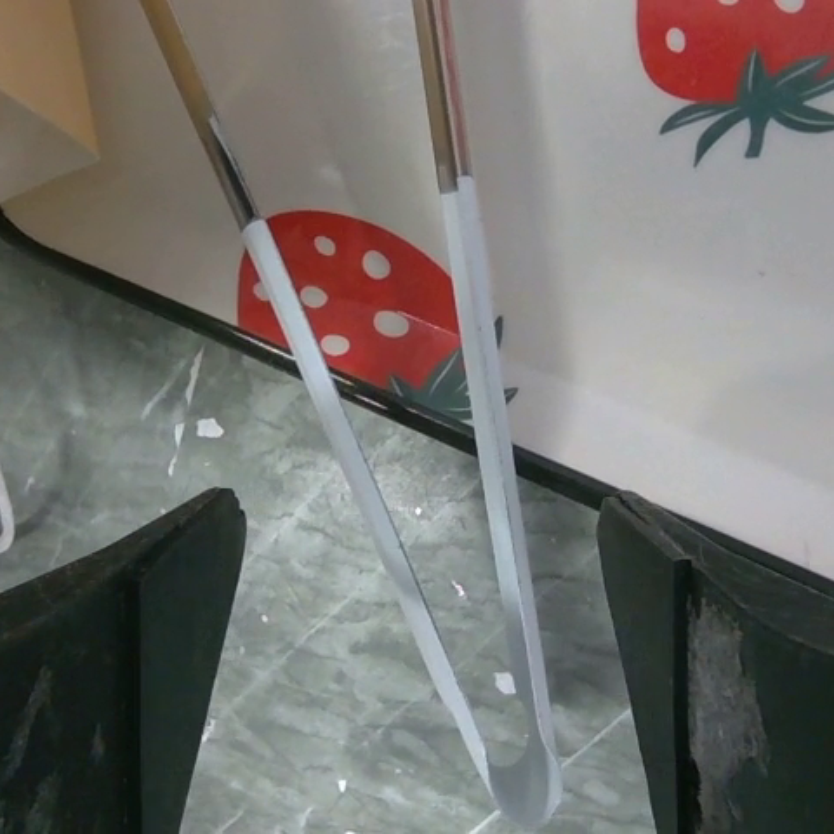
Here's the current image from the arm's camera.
**Compared with the left side of the image, does the right side show more or less of the strawberry-print tray at (826, 191)?**
more

**Where should a robot be, right or left of the strawberry-print tray at (826, 191), to push it away from the side edge of the picture it's nearest?**
right

